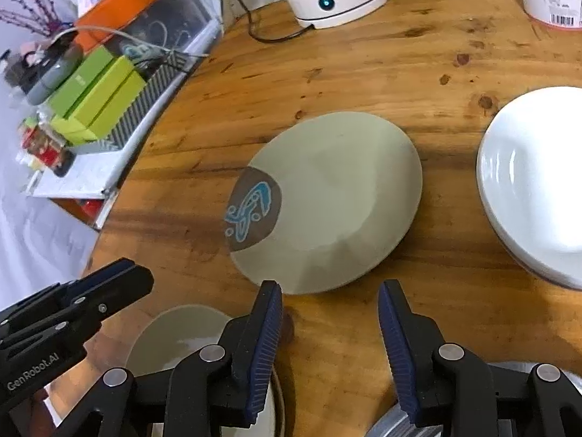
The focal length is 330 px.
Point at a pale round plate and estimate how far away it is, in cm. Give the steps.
Position in the image: (326, 201)
Opposite edges: (233, 261), (413, 145)
Apparent size = √((413 − 233)² + (261 − 145)²) = 214 px
Real size ≈ 14.9 cm
Depth = focal length × real size ÷ apparent size = 330 × 14.9 ÷ 214 = 23.0 cm
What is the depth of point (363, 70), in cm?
31.5
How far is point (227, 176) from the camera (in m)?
0.310
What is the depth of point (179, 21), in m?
0.601
